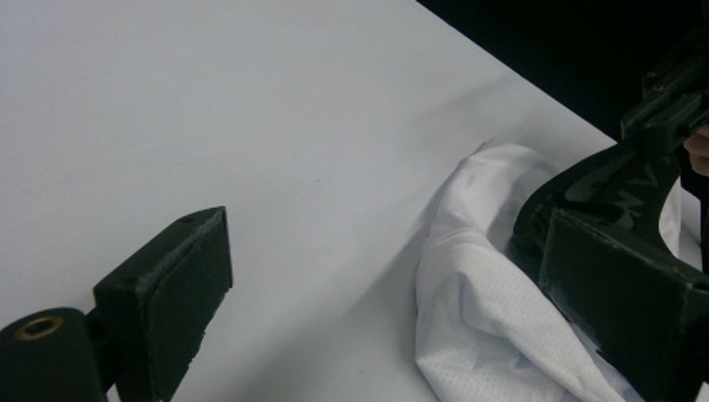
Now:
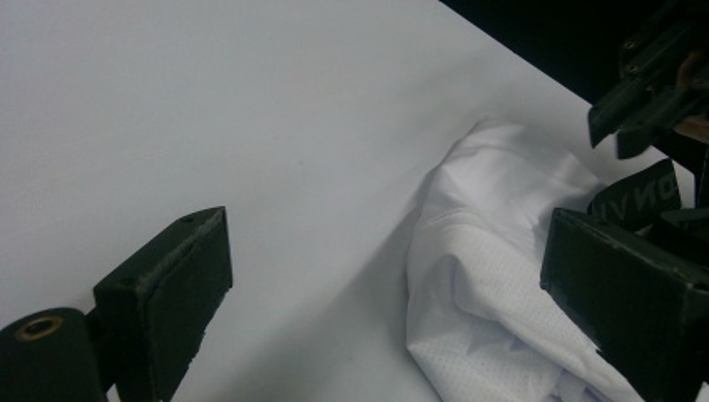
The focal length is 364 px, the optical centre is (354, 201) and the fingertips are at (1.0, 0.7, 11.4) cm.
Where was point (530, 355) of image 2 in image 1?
[534, 374]
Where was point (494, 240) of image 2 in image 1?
[500, 259]
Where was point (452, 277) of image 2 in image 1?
[460, 294]
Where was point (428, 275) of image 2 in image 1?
[437, 291]
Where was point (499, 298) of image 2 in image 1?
[505, 315]
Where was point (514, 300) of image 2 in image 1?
[519, 317]
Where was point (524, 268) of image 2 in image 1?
[528, 288]
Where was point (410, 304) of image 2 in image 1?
[419, 319]
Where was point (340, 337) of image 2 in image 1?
[350, 349]
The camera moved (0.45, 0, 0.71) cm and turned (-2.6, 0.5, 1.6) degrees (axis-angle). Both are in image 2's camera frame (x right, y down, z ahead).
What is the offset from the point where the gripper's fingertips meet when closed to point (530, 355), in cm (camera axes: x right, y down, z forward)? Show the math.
In image 1: (534, 374)
Lens distortion: small
Corrected for the turn = (534, 374) rotated by (2.6, -0.5, -1.6) degrees = (531, 349)
Shift in y = 349 − 355 = -6 px, too small to triangulate
Depth by eye ≈ 15.8 cm
Right of the camera = (x − centre x) × depth ÷ focal length = (530 − 354) × 15.8 ÷ 364 = 7.6 cm
Down from the camera = (y − centre y) × depth ÷ focal length = (355 − 201) × 15.8 ÷ 364 = 6.7 cm
From the fingertips = (right, down, depth) − fingertips = (7.6, 6.7, 15.8) − (1.0, 0.7, 11.4) = (6.6, 6.0, 4.4) cm
Between the fingers? no
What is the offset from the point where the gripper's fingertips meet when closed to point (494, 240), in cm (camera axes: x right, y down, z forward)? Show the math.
In image 1: (500, 259)
Lens distortion: small
Corrected for the turn = (500, 259) rotated by (2.6, -0.5, -1.6) degrees = (497, 238)
Shift in x = 497 − 494 = 3 px, too small to triangulate
Depth by eye ≈ 15.4 cm
Right of the camera = (x − centre x) × depth ÷ focal length = (494 − 354) × 15.4 ÷ 364 = 5.9 cm
Down from the camera = (y − centre y) × depth ÷ focal length = (240 − 201) × 15.4 ÷ 364 = 1.7 cm
From the fingertips = (right, down, depth) − fingertips = (5.9, 1.7, 15.4) − (1.0, 0.7, 11.4) = (4.9, 1.0, 4.0) cm
Between the fingers? no
